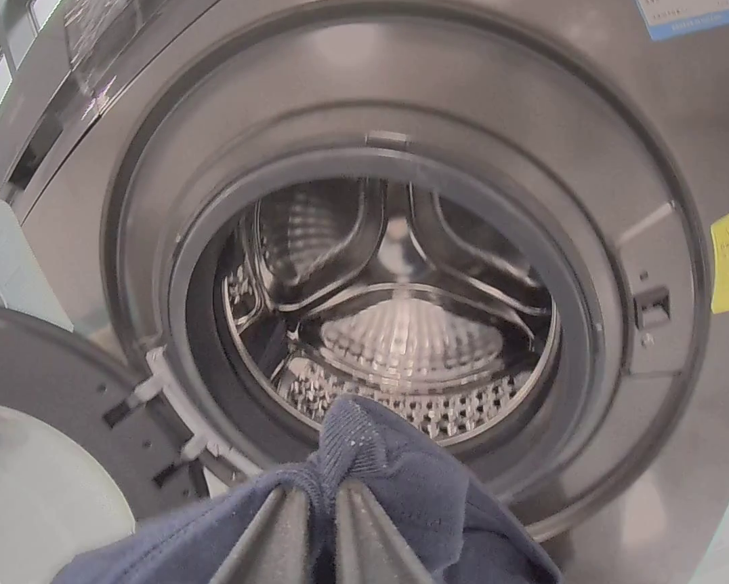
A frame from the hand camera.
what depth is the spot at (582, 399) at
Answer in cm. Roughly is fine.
About 20 cm.
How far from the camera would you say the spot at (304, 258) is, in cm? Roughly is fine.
About 54 cm.
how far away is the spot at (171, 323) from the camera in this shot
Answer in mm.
About 258 mm.
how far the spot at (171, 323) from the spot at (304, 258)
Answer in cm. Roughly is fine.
About 30 cm.
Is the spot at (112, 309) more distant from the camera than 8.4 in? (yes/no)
Yes.
